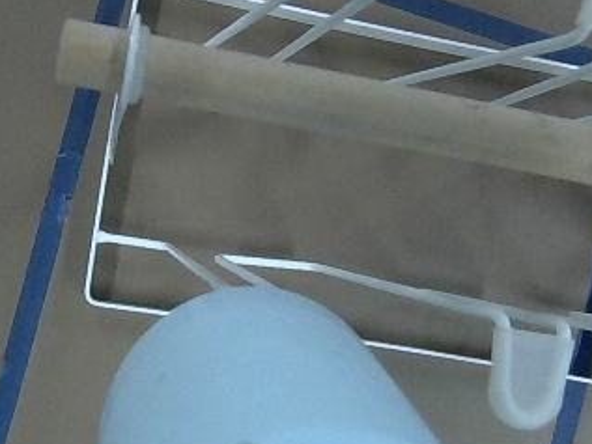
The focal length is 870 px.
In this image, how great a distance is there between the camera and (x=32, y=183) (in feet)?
1.115

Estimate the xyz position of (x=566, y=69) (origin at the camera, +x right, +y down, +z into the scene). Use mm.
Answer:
(115, -65, 386)

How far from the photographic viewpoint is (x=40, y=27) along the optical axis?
1.121 feet

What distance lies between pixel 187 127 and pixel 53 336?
3.96 inches

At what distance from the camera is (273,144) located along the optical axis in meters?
0.361

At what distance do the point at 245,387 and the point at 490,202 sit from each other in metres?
0.260

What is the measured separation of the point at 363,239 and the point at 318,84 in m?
0.189

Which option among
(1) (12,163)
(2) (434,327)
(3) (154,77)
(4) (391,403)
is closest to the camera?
(4) (391,403)

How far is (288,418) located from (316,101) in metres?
0.080

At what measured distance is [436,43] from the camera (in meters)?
0.374

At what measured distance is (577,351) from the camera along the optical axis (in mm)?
388

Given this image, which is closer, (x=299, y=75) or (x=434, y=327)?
(x=299, y=75)

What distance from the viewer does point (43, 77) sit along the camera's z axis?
34.2 centimetres

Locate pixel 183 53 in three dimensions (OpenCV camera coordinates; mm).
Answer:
(-23, -35, 178)

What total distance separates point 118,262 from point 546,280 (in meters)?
0.184

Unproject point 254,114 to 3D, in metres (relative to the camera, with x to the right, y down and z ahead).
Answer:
(-0.009, -0.023, 0.186)

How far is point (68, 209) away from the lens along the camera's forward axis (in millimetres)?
343

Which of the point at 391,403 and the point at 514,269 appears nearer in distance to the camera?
the point at 391,403

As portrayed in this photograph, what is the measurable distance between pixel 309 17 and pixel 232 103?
0.627 ft

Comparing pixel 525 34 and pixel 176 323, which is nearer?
pixel 176 323

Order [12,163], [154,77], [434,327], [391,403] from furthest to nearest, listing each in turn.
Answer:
[434,327], [12,163], [154,77], [391,403]

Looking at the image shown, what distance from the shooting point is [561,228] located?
1.270ft

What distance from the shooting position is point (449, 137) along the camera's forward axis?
0.192 meters
